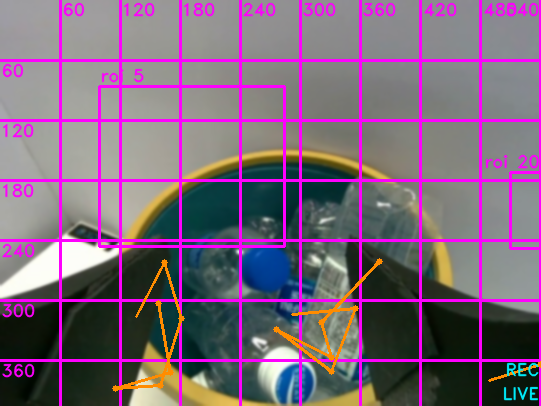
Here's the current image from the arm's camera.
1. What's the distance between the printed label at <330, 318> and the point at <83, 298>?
7.4 inches.
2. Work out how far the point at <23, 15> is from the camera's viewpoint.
15.4 inches.
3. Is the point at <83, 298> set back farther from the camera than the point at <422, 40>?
No.
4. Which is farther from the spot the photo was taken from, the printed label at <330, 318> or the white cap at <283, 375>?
The printed label.
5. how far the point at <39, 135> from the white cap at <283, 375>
22.2 inches.
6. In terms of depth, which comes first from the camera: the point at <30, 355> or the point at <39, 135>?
The point at <30, 355>.
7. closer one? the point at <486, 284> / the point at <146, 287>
The point at <146, 287>.
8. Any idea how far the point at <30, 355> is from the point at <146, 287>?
2.3 inches.
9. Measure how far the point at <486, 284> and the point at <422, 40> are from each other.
10.2 inches.
